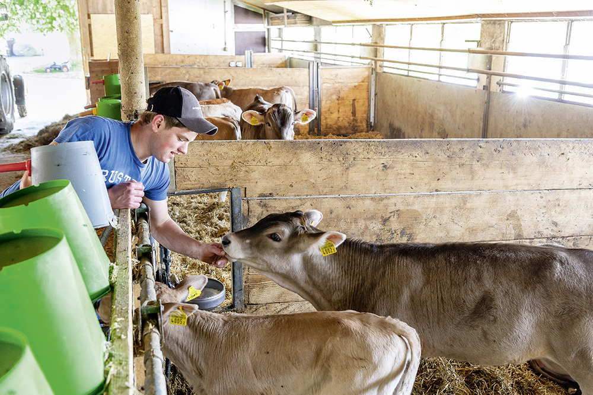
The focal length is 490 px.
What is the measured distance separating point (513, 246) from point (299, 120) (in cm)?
563

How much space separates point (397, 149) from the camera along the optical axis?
3.93m

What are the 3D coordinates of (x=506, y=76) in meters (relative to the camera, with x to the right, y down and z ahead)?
(2.88, -1.66, 6.70)

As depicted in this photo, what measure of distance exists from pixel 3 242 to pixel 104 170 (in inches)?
69.2

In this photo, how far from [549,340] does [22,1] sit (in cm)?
2664

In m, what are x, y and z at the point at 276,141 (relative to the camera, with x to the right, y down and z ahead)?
(-0.15, -0.43, 3.78)

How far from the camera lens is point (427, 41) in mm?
12102

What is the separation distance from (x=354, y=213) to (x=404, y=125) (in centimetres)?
800

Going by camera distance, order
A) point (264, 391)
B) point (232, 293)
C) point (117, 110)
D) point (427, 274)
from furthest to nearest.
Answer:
point (117, 110)
point (232, 293)
point (427, 274)
point (264, 391)

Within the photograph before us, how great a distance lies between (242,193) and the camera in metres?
3.79

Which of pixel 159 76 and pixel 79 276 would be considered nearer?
pixel 79 276

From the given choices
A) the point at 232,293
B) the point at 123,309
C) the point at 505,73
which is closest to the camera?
the point at 123,309

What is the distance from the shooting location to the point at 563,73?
6.54 meters

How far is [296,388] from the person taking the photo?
8.07ft

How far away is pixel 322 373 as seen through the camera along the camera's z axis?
7.77 ft

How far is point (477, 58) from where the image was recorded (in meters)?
8.34

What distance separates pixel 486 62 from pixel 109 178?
7.19 m

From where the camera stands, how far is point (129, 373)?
3.29 feet

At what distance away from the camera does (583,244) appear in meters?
4.37

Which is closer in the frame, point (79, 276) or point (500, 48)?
point (79, 276)

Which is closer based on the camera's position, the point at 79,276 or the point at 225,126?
the point at 79,276

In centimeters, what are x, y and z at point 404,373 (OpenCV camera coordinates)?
(52, 84, 235)

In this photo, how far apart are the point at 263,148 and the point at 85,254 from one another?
8.57 feet
